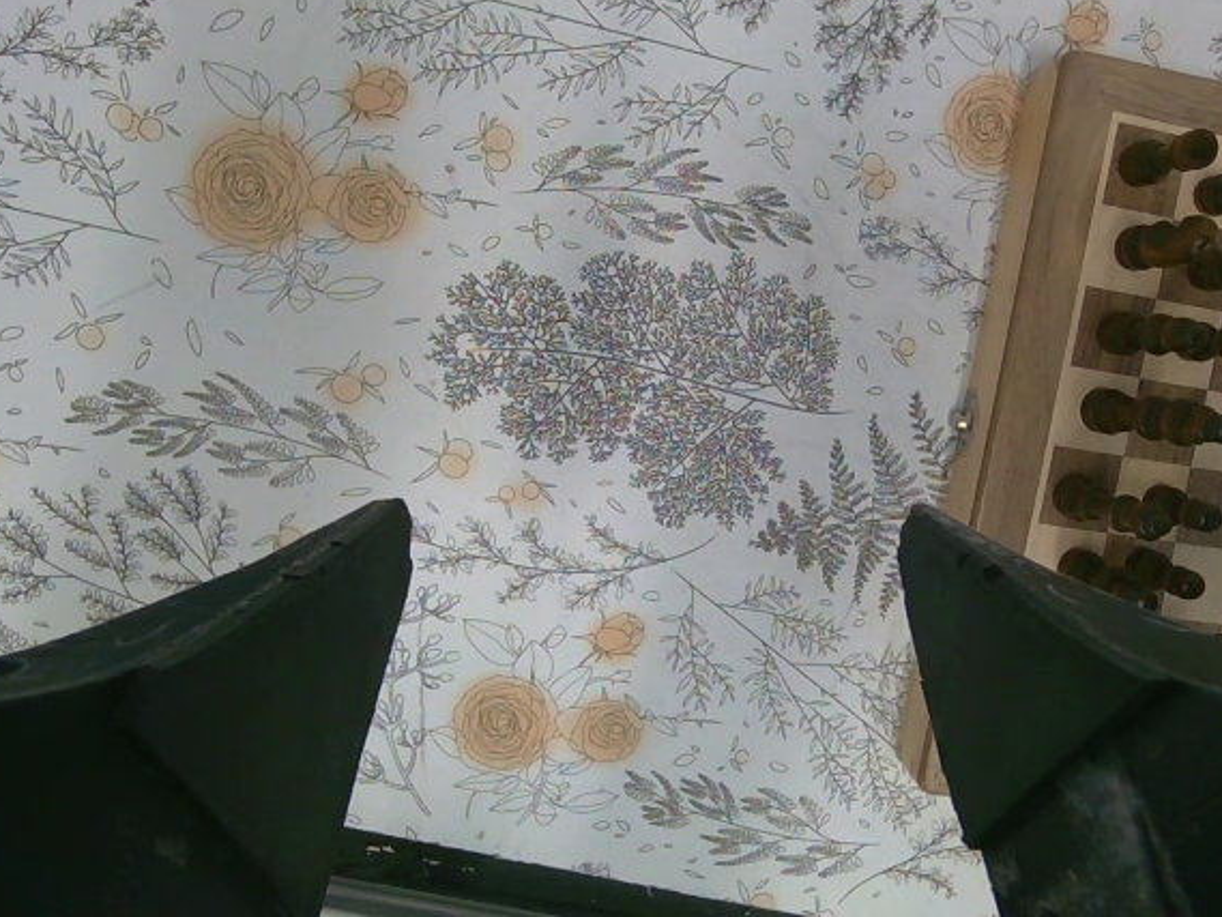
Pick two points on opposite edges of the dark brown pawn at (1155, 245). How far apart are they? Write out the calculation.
True size ≈ 3.4 cm
Edges: (1115, 252), (1214, 235)
Size in the image = √((1214 - 1115)² + (252 - 235)²) = 100 px
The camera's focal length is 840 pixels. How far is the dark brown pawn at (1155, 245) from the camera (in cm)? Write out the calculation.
Depth = focal length × true size / size in the image = 840 × 3.4 / 100 = 28.6 cm
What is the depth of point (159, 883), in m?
0.076
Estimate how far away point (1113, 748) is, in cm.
7.9
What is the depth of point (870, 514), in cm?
33.8
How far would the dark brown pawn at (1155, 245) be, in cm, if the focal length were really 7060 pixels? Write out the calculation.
Depth = focal length × true size / size in the image = 7060 × 3.4 / 100 = 240.0 cm
